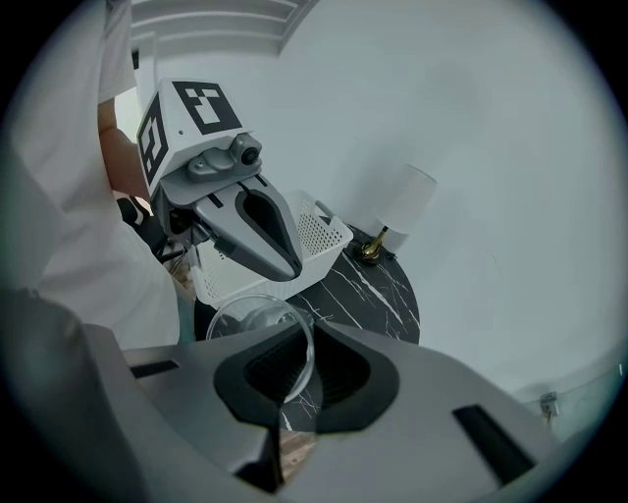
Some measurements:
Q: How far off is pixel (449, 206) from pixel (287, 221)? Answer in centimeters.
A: around 55.2 cm
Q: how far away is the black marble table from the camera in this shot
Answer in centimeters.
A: around 51.4 cm
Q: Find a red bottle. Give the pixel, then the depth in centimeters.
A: can't see any red bottle
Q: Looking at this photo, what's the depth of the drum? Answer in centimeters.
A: no drum visible
